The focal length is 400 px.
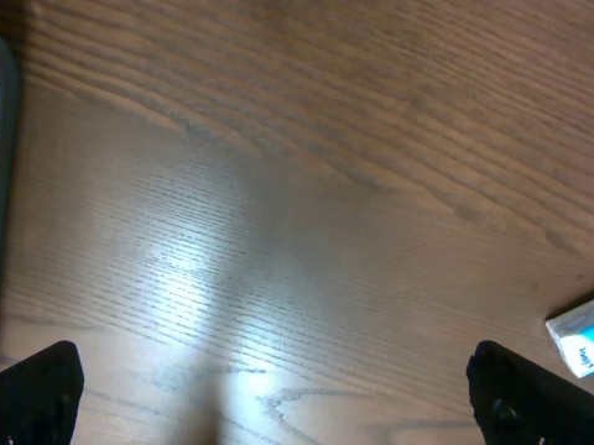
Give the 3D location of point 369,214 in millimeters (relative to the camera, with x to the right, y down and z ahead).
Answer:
(56, -6, 321)

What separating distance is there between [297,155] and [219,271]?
0.111 m

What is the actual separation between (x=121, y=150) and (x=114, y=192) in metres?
0.032

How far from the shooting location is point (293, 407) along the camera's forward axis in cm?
37.0

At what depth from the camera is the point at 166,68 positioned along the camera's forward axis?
0.271 m

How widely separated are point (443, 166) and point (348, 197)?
0.252ft

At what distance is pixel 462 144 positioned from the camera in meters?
0.313

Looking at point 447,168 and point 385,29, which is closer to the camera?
point 385,29

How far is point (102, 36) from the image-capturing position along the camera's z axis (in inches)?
10.25

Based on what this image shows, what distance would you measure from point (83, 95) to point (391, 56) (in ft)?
0.714

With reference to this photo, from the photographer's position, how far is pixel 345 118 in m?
0.296

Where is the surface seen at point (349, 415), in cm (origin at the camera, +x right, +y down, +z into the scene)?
(4.9, 18.2, 38.0)

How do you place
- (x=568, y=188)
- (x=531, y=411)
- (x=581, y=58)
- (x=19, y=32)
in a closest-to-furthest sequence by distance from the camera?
1. (x=531, y=411)
2. (x=19, y=32)
3. (x=581, y=58)
4. (x=568, y=188)

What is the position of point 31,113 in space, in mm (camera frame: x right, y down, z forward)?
(-186, -77, 268)

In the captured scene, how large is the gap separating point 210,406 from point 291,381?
0.252 feet

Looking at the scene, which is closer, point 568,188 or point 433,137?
point 433,137

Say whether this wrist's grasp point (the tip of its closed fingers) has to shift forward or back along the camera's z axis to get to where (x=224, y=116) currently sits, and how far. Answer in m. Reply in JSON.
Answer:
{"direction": "forward", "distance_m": 0.191}

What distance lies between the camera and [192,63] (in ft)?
0.894

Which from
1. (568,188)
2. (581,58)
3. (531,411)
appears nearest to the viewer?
(531,411)

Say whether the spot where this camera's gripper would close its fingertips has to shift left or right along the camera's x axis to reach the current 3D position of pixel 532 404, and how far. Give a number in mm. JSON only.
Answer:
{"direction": "right", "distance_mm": 49}

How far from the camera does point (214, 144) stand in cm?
29.0

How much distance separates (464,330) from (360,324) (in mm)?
95

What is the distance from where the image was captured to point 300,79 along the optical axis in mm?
285

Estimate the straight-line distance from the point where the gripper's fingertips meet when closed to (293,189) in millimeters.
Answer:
221

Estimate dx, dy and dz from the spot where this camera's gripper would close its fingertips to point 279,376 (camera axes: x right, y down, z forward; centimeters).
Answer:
(-0.9, 10.4, 26.3)

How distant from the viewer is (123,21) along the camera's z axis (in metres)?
0.259

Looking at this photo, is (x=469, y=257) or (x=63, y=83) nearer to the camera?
(x=63, y=83)
